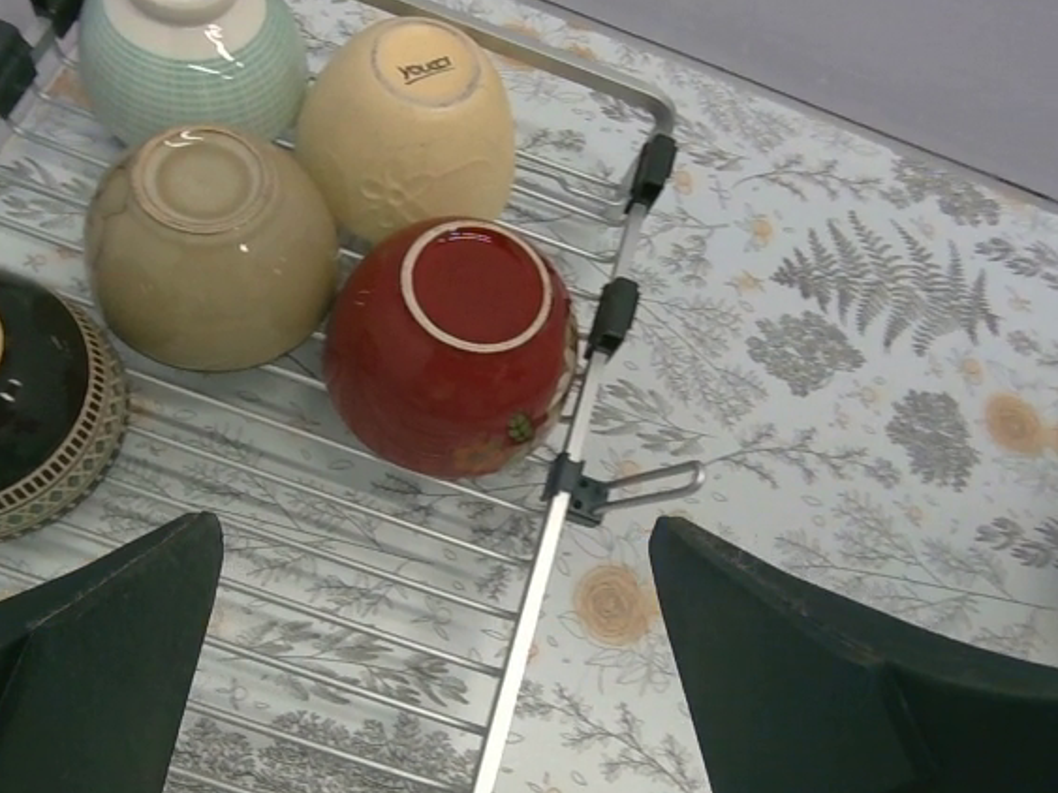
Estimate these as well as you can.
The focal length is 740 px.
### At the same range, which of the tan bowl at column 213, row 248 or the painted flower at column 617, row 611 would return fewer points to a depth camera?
the painted flower

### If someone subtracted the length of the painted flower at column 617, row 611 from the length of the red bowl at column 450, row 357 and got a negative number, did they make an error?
yes

